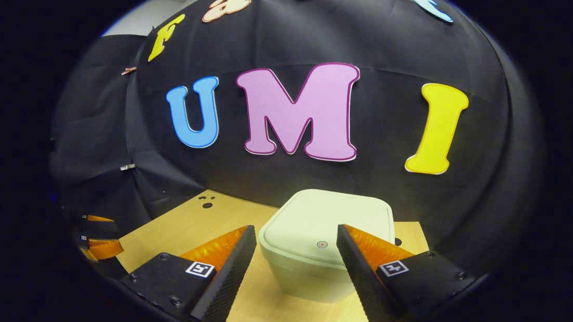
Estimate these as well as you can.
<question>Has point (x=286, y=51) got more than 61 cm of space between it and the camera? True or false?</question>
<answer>False</answer>
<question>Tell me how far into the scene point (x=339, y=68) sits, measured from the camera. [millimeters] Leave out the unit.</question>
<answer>330</answer>
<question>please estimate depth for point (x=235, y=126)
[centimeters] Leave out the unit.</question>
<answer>51.7</answer>
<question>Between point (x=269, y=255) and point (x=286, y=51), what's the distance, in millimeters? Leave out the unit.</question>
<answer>506</answer>
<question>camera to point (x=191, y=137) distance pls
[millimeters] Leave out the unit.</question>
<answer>591</answer>
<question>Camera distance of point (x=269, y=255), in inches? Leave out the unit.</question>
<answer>8.0</answer>
